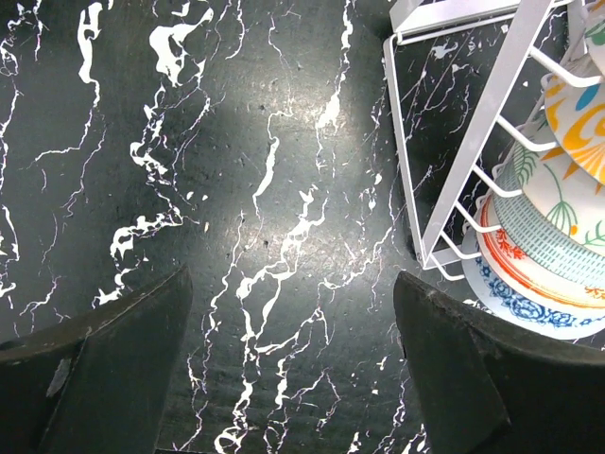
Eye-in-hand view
1. Camera distance of pixel (69, 331)?
0.082 meters
2. Camera distance of pixel (485, 252)?
0.259 meters
3. Camera distance of pixel (150, 49)?
0.259 meters
